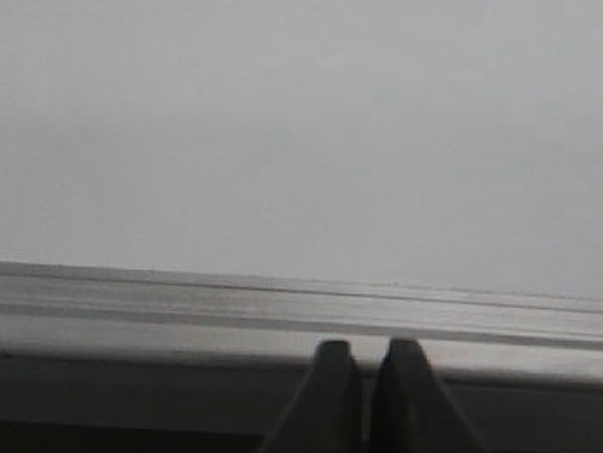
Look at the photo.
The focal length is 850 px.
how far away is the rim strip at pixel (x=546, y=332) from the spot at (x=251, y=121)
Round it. 3 inches
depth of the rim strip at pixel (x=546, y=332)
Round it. 7 inches
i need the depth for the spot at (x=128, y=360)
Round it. 7 inches
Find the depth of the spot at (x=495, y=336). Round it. 7 inches
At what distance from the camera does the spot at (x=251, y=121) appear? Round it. 8 inches
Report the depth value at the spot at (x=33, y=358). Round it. 7 inches
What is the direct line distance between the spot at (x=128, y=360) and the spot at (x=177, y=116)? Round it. 2 inches
